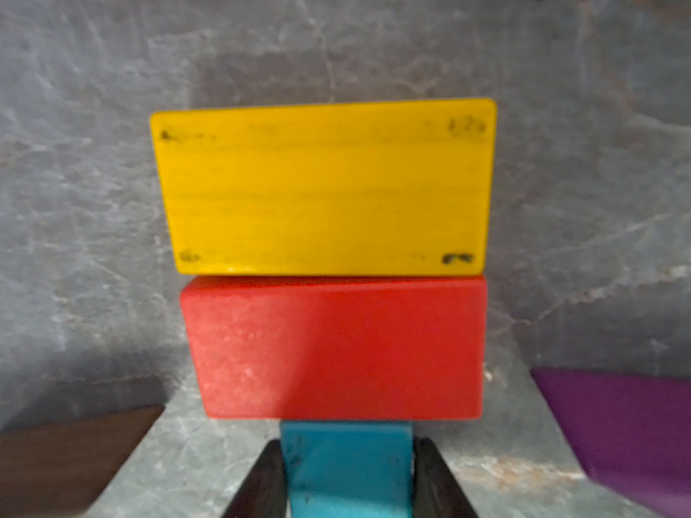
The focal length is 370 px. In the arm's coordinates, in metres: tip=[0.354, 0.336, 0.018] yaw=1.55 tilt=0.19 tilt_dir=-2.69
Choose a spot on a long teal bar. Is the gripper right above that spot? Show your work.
Long teal bar: pixel (348, 498)
Where the gripper would land: (346, 466)
Error right in the picture ≈ 0.002 m
Error up in the picture ≈ 0.000 m
Picture right, in the arm's axes = (cos(yaw), sin(yaw)) = (cos(1.55), sin(1.55)) = (0.021, 1.000)
Picture up, in the arm's axes = (-sin(yaw), cos(yaw)) = (-1.000, 0.021)
Move = error right × picture right + error up × picture up = 0.002 × (0.021, 1.000) + 0.000 × (-1.000, 0.021) = (0.000, 0.002) m
New position = tip + move = (0.354, 0.336) + (0.000, 0.002) = (0.354, 0.338) m
Length of the move = √(0.000² + 0.002²) = 0.002 m
Lined up (within 0.02 m)? 0.002 < 0.02, so yes
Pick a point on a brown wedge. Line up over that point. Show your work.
Brown wedge: pixel (12, 482)
Where the gripper would land: (346, 466)
Error right in the picture ≈ -0.079 m
Error up in the picture ≈ 0.000 m
Picture right, in the arm's axes = (cos(yaw), sin(yaw)) = (cos(1.55), sin(1.55)) = (0.021, 1.000)
Picture up, in the arm's axes = (-sin(yaw), cos(yaw)) = (-1.000, 0.021)
Move = error right × picture right + error up × picture up = -0.079 × (0.021, 1.000) + 0.000 × (-1.000, 0.021) = (-0.002, -0.079) m
New position = tip + move = (0.354, 0.336) + (-0.002, -0.079) = (0.352, 0.257) m
Length of the move = √((-0.002)² + (-0.079)²) = 0.079 m
Lined up before moving (within 0.02 m)? 0.079 ≥ 0.02, so no
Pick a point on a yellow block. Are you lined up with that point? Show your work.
Yellow block: pixel (323, 187)
Where the gripper would land: (346, 466)
Error right in the picture ≈ -0.003 m
Error up in the picture ≈ 0.067 m
Picture right, in the arm's axes = (cos(yaw), sin(yaw)) = (cos(1.55), sin(1.55)) = (0.021, 1.000)
Picture up, in the arm's axes = (-sin(yaw), cos(yaw)) = (-1.000, 0.021)
Move = error right × picture right + error up × picture up = -0.003 × (0.021, 1.000) + 0.067 × (-1.000, 0.021) = (-0.067, -0.002) m
New position = tip + move = (0.354, 0.336) + (-0.067, -0.002) = (0.287, 0.334) m
Length of the move = √((-0.067)² + (-0.002)²) = 0.067 m
Lined up (within 0.02 m)? 0.067 ≥ 0.02, so no
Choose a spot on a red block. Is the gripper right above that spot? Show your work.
Red block: pixel (335, 349)
Where the gripper would land: (346, 466)
Error right in the picture ≈ -0.002 m
Error up in the picture ≈ 0.037 m
Picture right, in the arm's axes = (cos(yaw), sin(yaw)) = (cos(1.55), sin(1.55)) = (0.021, 1.000)
Picture up, in the arm's axes = (-sin(yaw), cos(yaw)) = (-1.000, 0.021)
Move = error right × picture right + error up × picture up = -0.002 × (0.021, 1.000) + 0.037 × (-1.000, 0.021) = (-0.037, -0.001) m
New position = tip + move = (0.354, 0.336) + (-0.037, -0.001) = (0.317, 0.335) m
Length of the move = √((-0.037)² + (-0.001)²) = 0.037 m
Lined up (within 0.02 m)? 0.037 ≥ 0.02, so no
